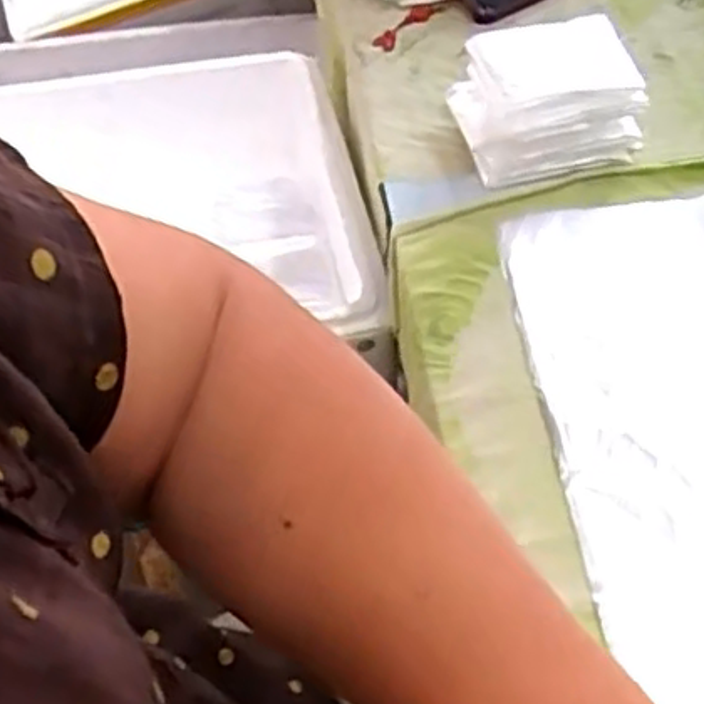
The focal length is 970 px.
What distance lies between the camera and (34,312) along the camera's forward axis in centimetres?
26.2

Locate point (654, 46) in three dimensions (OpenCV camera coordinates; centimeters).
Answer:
(20.6, -20.8, 64.3)

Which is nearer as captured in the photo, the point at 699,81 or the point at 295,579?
the point at 295,579

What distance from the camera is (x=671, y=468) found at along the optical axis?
42.6 centimetres

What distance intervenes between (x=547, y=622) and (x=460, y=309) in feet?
0.778

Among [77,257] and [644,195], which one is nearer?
[77,257]

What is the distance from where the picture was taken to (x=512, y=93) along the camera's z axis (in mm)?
533

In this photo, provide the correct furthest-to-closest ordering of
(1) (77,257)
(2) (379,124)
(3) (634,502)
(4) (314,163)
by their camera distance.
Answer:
(4) (314,163) > (2) (379,124) > (3) (634,502) > (1) (77,257)

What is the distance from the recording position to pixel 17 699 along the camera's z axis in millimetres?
202

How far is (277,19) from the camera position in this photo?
132.2 cm

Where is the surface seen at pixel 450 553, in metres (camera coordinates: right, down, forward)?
(0.031, 0.063, 0.297)

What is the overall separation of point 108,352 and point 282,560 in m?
0.085

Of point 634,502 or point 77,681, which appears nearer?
point 77,681

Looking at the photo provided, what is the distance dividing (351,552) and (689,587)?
172 millimetres

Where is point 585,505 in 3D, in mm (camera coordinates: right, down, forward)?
(104, 68, 421)

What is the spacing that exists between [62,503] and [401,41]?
492 mm

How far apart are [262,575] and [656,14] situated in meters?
0.532

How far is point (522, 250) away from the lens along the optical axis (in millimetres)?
524

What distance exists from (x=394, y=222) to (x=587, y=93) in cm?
13.1

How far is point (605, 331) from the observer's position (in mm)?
482

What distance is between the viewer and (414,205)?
56.8 cm

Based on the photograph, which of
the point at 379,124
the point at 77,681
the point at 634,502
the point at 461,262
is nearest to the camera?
the point at 77,681

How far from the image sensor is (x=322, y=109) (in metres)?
0.726
